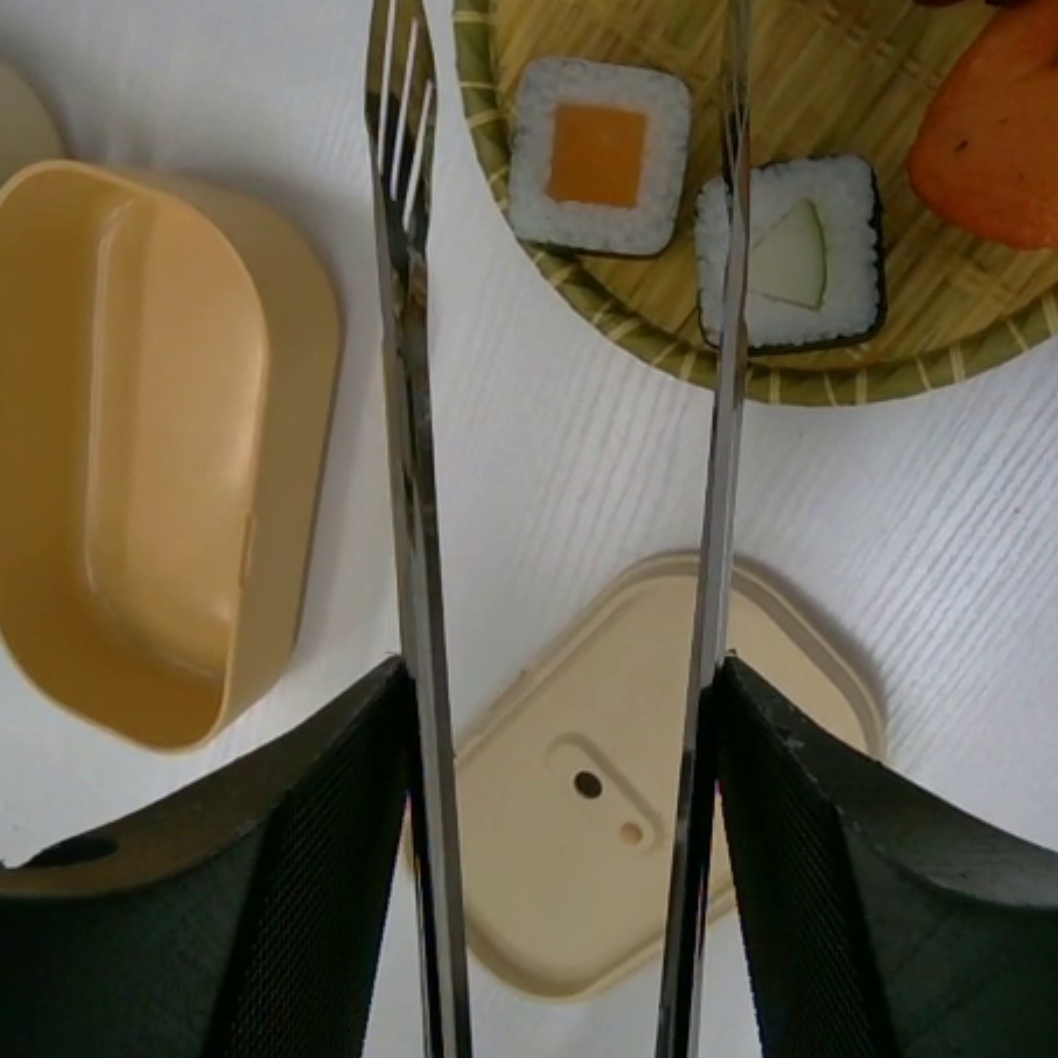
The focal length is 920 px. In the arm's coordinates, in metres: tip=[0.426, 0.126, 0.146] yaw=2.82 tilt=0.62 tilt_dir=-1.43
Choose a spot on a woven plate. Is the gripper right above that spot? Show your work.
Woven plate: pixel (851, 59)
Going straight down, the gripper lands at: (700, 479)
Offset right in the picture ~ 0.032 m
Offset up in the picture ~ 0.107 m
Picture right, in the arm's axes = (cos(yaw), sin(yaw)) = (cos(2.82), sin(2.82)) = (-0.949, 0.316)
Picture up, in the arm's axes = (-sin(yaw), cos(yaw)) = (-0.316, -0.949)
Move = offset right * picture right + offset up * picture up = 0.032 * (-0.949, 0.316) + 0.107 * (-0.316, -0.949) = (-0.064, -0.091) m
Goal = tip + move = (0.426, 0.126) + (-0.064, -0.091) = (0.362, 0.035) m
Distance to move = sqrt((-0.064)**2 + (-0.091)**2) = 0.111 m
Lined up (within 0.02 m)? 0.111 >= 0.02, so no
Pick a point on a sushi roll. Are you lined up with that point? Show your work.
Sushi roll: pixel (601, 129)
Going straight down, the gripper lands at: (700, 479)
Offset right in the picture ~ -0.021 m
Offset up in the picture ~ 0.090 m
Picture right, in the arm's axes = (cos(yaw), sin(yaw)) = (cos(2.82), sin(2.82)) = (-0.949, 0.316)
Picture up, in the arm's axes = (-sin(yaw), cos(yaw)) = (-0.316, -0.949)
Move = offset right * picture right + offset up * picture up = -0.021 * (-0.949, 0.316) + 0.090 * (-0.316, -0.949) = (-0.009, -0.092) m
Goal = tip + move = (0.426, 0.126) + (-0.009, -0.092) = (0.417, 0.034) m
Distance to move = sqrt((-0.009)**2 + (-0.092)**2) = 0.092 m
Lined up (within 0.02 m)? 0.092 >= 0.02, so no
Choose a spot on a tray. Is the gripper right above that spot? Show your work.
Tray: pixel (159, 325)
Going straight down, the gripper lands at: (700, 479)
Offset right in the picture ~ -0.183 m
Offset up in the picture ~ 0.037 m
Picture right, in the arm's axes = (cos(yaw), sin(yaw)) = (cos(2.82), sin(2.82)) = (-0.949, 0.316)
Picture up, in the arm's axes = (-sin(yaw), cos(yaw)) = (-0.316, -0.949)
Move = offset right * picture right + offset up * picture up = -0.183 * (-0.949, 0.316) + 0.037 * (-0.316, -0.949) = (0.162, -0.093) m
Goal = tip + move = (0.426, 0.126) + (0.162, -0.093) = (0.588, 0.033) m
Distance to move = sqrt(0.162**2 + (-0.093)**2) = 0.187 m
Lined up (within 0.02 m)? 0.187 >= 0.02, so no
